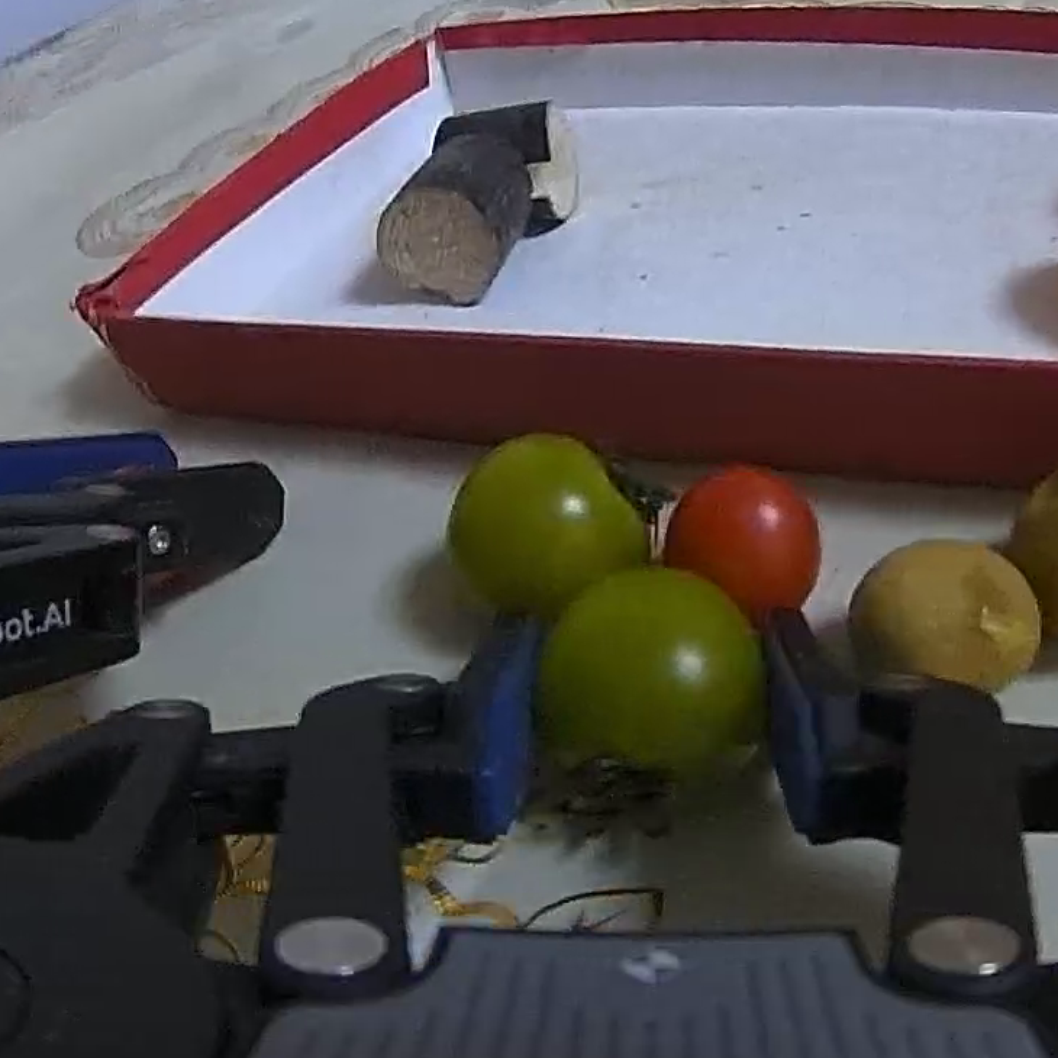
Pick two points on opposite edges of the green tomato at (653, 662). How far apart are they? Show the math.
Real span ≈ 2.5 cm
Edges: (643, 765), (664, 568)
Span in the image = √((664 - 643)² + (765 - 568)²) = 198 px
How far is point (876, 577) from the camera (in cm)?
15.8
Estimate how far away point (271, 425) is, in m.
0.24
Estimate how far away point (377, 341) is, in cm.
21.0
